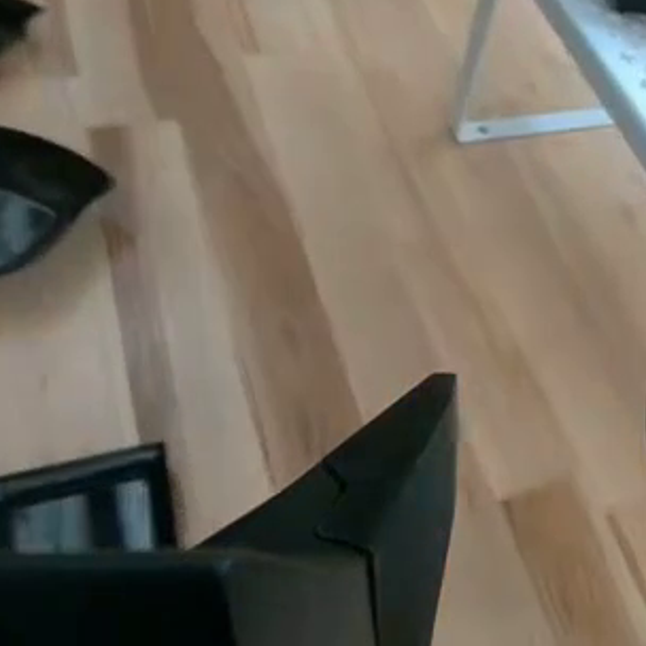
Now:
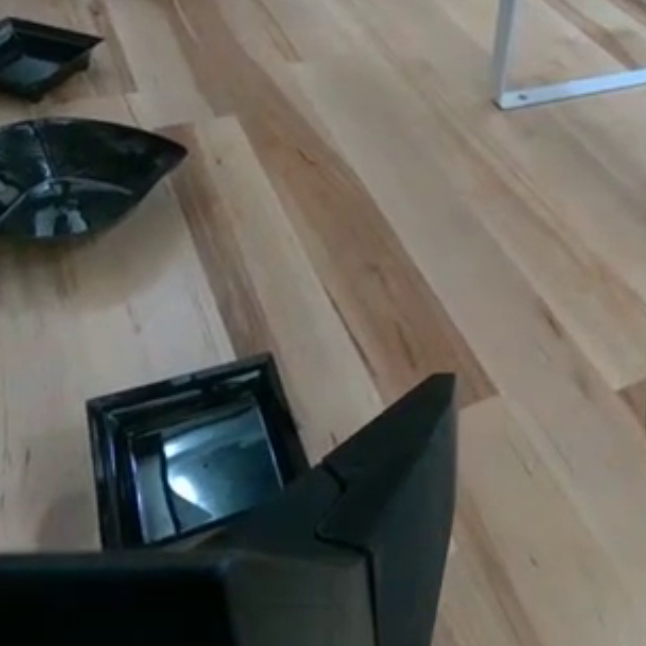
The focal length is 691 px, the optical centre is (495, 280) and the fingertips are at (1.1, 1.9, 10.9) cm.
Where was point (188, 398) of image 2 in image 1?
[78, 479]
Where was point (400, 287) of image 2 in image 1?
[311, 357]
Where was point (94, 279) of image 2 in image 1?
[4, 315]
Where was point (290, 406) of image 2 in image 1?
[180, 494]
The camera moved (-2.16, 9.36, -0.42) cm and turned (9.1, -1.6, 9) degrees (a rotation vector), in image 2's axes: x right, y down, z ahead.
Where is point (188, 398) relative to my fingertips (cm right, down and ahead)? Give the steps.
Same point in image 1: (78, 479)
Lens distortion: small
Without the rotation = (78, 479) rotated by (-9.1, 1.6, -9) degrees = (123, 666)
Disparity in y = 666 − 398 = 268 px
Pixels from centre = 666 − 280 = 386 px
Depth = (focal length × move down − pixels from centre × move ahead) / disparity = (691 × 9.36 − 386 × (-0.42)) / 268 = (6467.76 − (-162.12)) / 268 = 6629.88 / 268 = 24.7 cm
Right of the camera = (x − centre x) × depth / focal length = (188 − 495) × 24.7 / 691 = -11.0 cm
Down from the camera = (y − centre y) × depth / focal length = (398 − 280) × 24.7 / 691 = 4.2 cm
From the fingertips = (right, down, depth) − fingertips = (-11.0, 4.2, 24.7) − (1.1, 1.9, 10.9) = (-12.1, 2.3, 13.8) cm
Between the fingers? no
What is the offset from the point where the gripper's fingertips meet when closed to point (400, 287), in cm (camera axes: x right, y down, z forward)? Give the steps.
Same point in image 1: (311, 357)
Lens distortion: small
Without the rotation = (311, 357) rotated by (-9.1, 1.6, -9) degrees = (349, 497)
Disparity in y = 497 − 287 = 210 px
Pixels from centre = 497 − 280 = 217 px
Depth = (focal length × move down − pixels from centre × move ahead) / disparity = (691 × 9.36 − 217 × (-0.42)) / 210 = (6467.76 − (-91.14)) / 210 = 6558.9 / 210 = 31.2 cm
Right of the camera = (x − centre x) × depth / focal length = (400 − 495) × 31.2 / 691 = -4.3 cm
Down from the camera = (y − centre y) × depth / focal length = (287 − 280) × 31.2 / 691 = 0.3 cm
From the fingertips = (right, down, depth) − fingertips = (-4.3, 0.3, 31.2) − (1.1, 1.9, 10.9) = (-5.4, -1.6, 20.3) cm
Between the fingers? no
